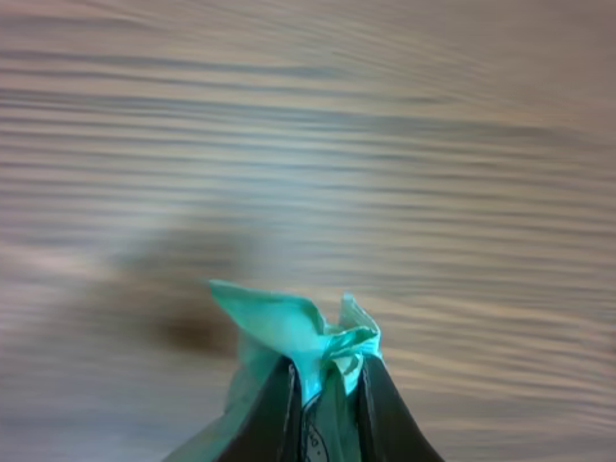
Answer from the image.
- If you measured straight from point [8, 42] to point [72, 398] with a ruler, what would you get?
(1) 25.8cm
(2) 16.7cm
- 2
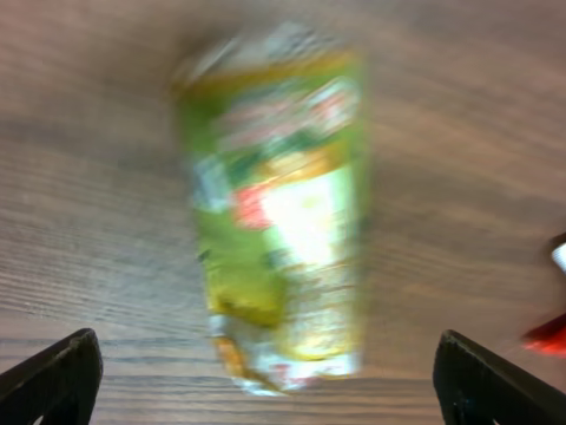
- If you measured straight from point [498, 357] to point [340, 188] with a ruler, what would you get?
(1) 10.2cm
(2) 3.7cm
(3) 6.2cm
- 1
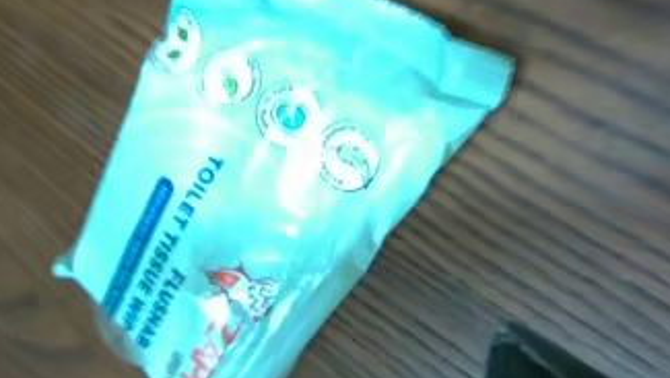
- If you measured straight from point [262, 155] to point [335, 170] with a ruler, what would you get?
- 1.6cm
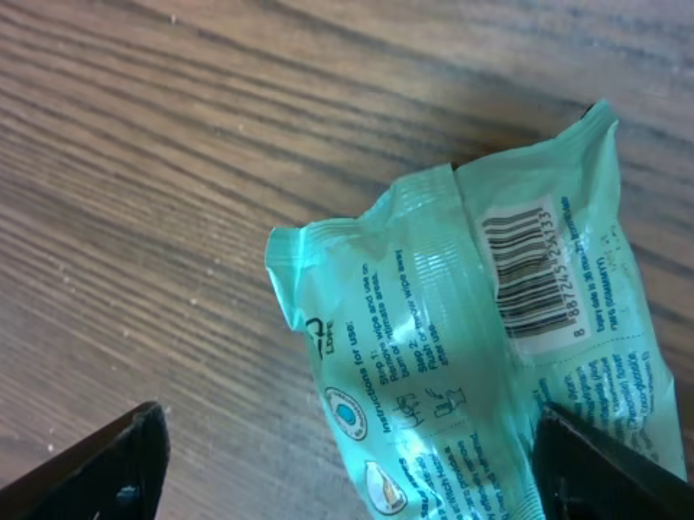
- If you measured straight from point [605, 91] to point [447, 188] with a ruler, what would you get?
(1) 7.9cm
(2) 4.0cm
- 2
